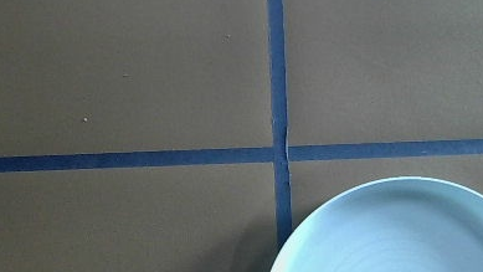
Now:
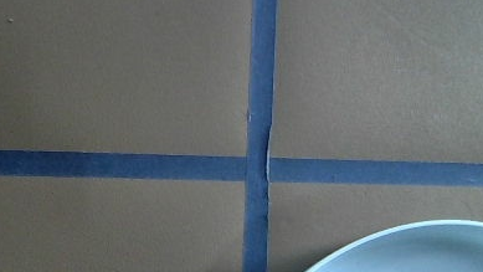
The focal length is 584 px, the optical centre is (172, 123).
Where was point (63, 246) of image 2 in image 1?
[165, 207]
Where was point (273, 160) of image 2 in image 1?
[290, 148]
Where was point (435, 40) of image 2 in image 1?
[391, 63]
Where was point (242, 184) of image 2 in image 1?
[272, 164]
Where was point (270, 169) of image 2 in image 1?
[288, 153]
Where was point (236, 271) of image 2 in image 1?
[272, 218]
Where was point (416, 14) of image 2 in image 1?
[377, 47]
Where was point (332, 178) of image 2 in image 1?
[329, 156]
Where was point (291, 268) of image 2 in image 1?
[307, 215]
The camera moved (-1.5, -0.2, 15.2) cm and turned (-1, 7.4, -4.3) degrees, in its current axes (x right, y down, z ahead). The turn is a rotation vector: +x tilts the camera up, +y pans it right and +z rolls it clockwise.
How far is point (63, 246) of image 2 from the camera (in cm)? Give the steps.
In image 1: (165, 207)
Lens distortion: small
Without the rotation = (165, 207) rotated by (1, -7.4, 4.3) degrees = (83, 194)
Parallax in y = 194 − 246 = -52 px
Pixels from centre = 194 − 123 = 71 px
Depth = (focal length × move down − pixels from centre × move ahead) / parallax = (584 × (-0.2) − 71 × 15.2) / (-52) = (-116.8 − 1079.2) / (-52) = -1196 / (-52) = 23.0 cm
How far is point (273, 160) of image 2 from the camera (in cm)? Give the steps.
In image 1: (290, 148)
Lens distortion: small
Without the rotation = (290, 148) rotated by (1, -7.4, 4.3) degrees = (211, 143)
Parallax in x = 211 − 273 = -62 px
Pixels from centre = 211 − 172 = 39 px
Depth = (focal length × move right − pixels from centre × move ahead) / parallax = (584 × (-1.5) − 39 × 15.2) / (-62) = (-876 − 592.8) / (-62) = -1468.8 / (-62) = 23.7 cm
